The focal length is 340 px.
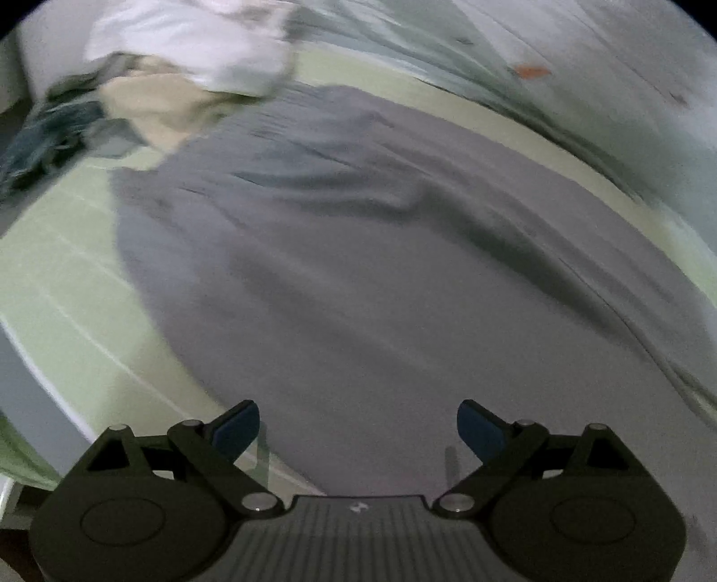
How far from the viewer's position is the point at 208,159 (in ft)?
0.877

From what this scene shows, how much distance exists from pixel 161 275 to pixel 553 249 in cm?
33.2

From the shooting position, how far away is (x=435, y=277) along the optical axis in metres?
0.228

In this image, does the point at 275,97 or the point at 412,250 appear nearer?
the point at 412,250

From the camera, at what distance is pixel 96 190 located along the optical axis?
0.233 m

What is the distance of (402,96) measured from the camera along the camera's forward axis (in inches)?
15.78

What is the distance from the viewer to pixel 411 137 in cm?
33.2

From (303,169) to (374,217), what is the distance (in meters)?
0.084

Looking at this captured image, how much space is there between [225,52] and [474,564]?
0.421 meters

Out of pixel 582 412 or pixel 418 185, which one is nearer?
pixel 582 412

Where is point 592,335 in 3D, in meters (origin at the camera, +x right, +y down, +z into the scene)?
(0.196, 0.012, 0.225)

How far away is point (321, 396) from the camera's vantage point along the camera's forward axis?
175mm

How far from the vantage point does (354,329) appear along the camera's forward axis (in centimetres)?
19.8

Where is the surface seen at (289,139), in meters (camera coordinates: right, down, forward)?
(-0.068, -0.186, 0.298)

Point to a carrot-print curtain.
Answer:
(582, 66)

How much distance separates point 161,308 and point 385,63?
0.585 metres

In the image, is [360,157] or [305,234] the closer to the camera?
[305,234]

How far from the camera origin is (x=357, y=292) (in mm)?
213
